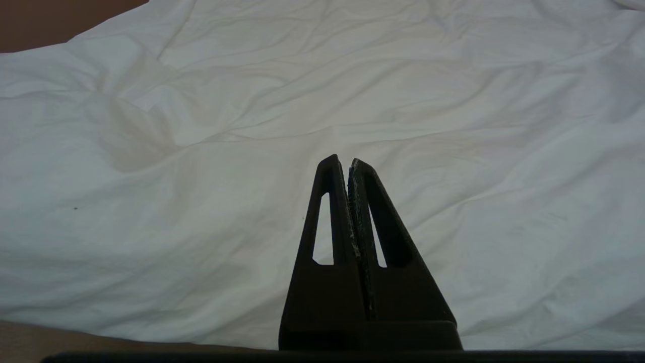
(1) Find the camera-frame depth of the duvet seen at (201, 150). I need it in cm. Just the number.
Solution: 43.4
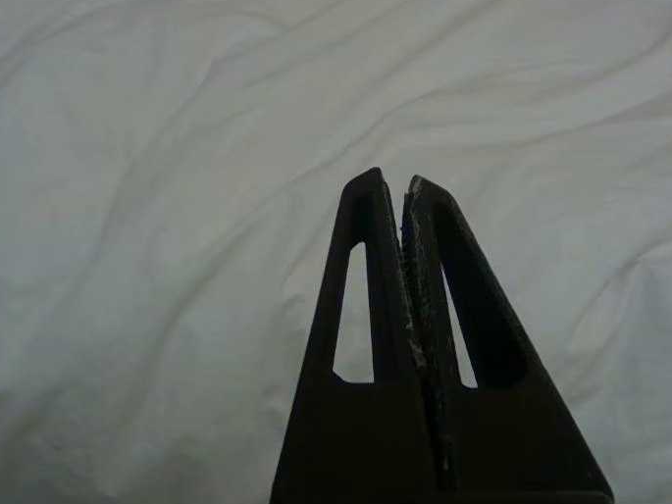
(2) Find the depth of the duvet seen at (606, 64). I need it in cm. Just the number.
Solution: 49.8
